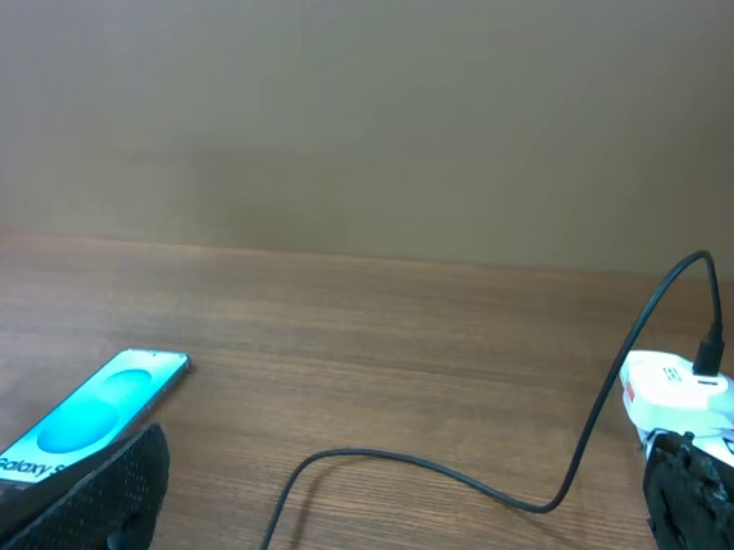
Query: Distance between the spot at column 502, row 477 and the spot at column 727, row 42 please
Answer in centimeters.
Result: 48.4
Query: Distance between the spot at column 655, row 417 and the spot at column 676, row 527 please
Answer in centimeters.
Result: 26.6
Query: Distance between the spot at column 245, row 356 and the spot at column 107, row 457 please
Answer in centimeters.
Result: 38.5
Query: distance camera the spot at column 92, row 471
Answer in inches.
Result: 3.0
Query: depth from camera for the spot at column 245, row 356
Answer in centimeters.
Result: 45.8
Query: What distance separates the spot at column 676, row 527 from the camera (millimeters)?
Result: 81
